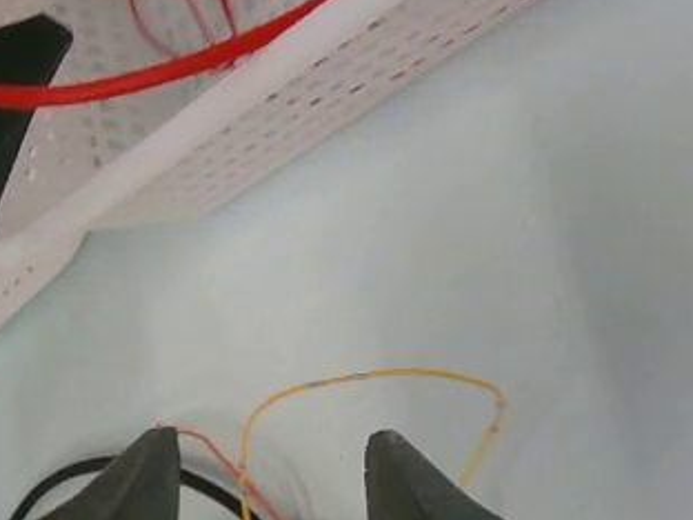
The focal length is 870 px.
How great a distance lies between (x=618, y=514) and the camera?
274 mm

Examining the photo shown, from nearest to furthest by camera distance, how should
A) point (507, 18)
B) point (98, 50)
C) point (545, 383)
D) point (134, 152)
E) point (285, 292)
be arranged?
1. point (134, 152)
2. point (545, 383)
3. point (507, 18)
4. point (285, 292)
5. point (98, 50)

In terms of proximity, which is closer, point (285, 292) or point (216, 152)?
point (216, 152)

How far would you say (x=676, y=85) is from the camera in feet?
0.943

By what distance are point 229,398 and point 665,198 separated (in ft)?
0.629

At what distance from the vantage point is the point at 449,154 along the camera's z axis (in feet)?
1.083

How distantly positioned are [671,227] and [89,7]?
11.23 inches

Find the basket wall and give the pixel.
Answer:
(292, 101)

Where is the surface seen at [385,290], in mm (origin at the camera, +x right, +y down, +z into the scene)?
(14, 12, 337)

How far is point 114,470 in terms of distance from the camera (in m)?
0.117

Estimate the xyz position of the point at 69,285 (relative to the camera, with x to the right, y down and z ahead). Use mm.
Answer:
(-145, 13, 447)

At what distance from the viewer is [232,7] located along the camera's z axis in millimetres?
401

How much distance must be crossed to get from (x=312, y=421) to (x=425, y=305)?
6.7cm

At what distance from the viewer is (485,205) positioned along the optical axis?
318 millimetres

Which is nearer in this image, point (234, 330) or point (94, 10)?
point (234, 330)

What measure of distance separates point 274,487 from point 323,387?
0.048 metres

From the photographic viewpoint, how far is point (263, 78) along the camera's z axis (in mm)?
250

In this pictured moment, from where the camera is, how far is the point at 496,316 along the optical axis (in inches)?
12.16
